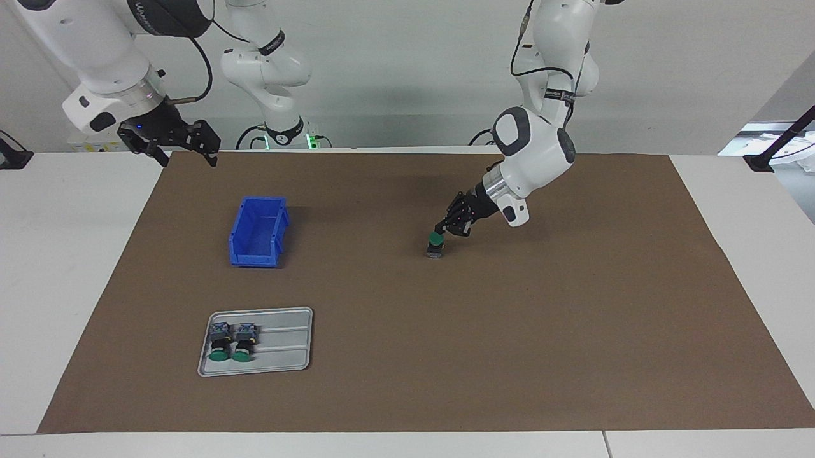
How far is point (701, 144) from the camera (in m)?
2.127
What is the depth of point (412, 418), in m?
0.794
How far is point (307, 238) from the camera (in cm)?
104.9
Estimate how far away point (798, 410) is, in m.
0.827
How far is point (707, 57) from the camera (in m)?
1.704
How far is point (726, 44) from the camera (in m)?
1.658
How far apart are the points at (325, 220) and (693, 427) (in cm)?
96.2
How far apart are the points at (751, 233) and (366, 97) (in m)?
1.485
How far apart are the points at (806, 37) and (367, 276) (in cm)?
211.4
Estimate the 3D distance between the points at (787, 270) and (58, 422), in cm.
173.2
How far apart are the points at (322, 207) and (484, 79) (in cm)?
105.3
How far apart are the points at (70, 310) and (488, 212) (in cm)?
98.9
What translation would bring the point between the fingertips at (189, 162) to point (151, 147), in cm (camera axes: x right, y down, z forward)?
-2.5, -1.4, -7.0
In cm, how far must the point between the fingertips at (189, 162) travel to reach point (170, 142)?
8.5
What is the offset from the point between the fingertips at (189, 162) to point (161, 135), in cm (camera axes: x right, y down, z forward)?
2.3, -2.2, -12.0
